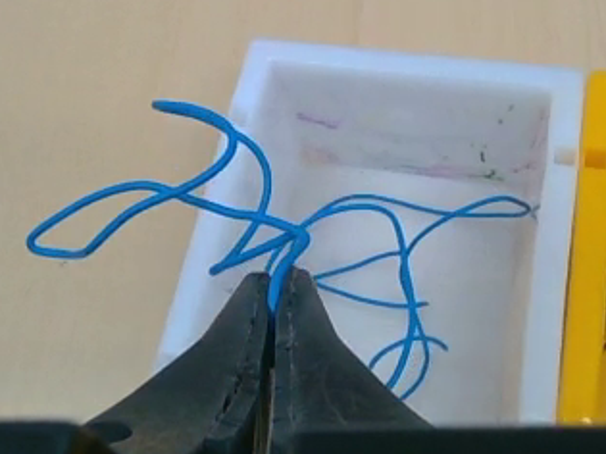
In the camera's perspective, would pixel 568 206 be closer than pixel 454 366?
Yes

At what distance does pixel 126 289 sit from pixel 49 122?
0.334ft

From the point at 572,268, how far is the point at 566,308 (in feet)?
0.041

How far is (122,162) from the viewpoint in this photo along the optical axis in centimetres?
36.1

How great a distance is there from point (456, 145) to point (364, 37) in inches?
3.83

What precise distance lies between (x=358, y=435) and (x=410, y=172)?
29.8cm

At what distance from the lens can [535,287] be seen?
0.755 feet

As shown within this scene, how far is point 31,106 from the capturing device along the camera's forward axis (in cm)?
38.1

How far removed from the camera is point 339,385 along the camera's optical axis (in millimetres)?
90

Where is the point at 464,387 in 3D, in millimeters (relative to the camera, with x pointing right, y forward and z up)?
(62, 293, -61)

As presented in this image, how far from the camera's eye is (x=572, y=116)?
24.9 cm

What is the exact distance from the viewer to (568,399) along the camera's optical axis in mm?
214

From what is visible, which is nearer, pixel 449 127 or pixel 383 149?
pixel 449 127

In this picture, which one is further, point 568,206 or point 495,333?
point 495,333

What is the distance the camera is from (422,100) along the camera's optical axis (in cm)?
27.5

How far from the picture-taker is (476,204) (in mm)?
314

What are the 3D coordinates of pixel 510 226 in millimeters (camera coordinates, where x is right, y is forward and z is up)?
(85, 312, 1)
